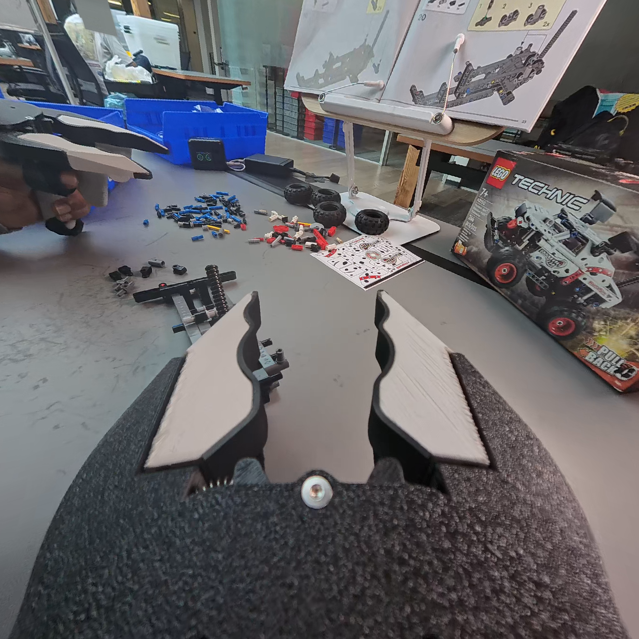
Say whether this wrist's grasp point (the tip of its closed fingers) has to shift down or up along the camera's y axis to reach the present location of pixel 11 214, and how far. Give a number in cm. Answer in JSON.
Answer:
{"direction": "up", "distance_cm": 9.7}

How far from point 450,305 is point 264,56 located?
6.18 m

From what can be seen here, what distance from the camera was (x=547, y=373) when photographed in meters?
0.25

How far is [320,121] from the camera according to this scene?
15.377 feet

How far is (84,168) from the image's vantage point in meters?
0.25

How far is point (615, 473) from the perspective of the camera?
189 millimetres

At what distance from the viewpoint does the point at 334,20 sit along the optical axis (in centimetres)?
40.0

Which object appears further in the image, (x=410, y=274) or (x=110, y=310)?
(x=410, y=274)

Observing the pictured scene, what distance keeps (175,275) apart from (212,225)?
138 mm

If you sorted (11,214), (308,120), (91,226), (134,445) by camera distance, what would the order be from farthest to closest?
(308,120) > (91,226) > (11,214) > (134,445)

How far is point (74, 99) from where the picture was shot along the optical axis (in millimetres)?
1834

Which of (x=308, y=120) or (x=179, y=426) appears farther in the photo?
(x=308, y=120)

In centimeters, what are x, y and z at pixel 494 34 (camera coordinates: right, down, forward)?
(19.7, -32.0, 30.1)

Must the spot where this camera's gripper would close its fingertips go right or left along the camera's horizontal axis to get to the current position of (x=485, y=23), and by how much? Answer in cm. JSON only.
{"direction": "right", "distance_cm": 18.9}

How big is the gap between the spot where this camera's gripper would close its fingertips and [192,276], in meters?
0.23

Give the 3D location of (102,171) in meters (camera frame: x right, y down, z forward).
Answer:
(-0.210, -0.143, 0.259)

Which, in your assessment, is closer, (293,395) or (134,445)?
(134,445)

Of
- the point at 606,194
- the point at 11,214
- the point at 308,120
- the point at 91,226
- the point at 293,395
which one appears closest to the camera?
the point at 293,395

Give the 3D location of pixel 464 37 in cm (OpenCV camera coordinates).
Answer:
(17.1, -33.3, 31.7)

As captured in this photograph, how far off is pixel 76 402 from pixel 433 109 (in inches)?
18.62

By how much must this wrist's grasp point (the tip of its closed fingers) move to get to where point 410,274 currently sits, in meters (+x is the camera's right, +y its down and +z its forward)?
(0.124, -0.047, 0.214)

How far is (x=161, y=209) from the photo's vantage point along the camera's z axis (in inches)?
17.19

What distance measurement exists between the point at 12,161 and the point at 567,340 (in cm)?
57.3

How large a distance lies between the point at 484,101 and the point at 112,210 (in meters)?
0.54

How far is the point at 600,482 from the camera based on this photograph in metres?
0.18

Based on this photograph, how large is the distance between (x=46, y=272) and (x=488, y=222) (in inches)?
20.89

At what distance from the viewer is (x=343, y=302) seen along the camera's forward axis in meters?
0.31
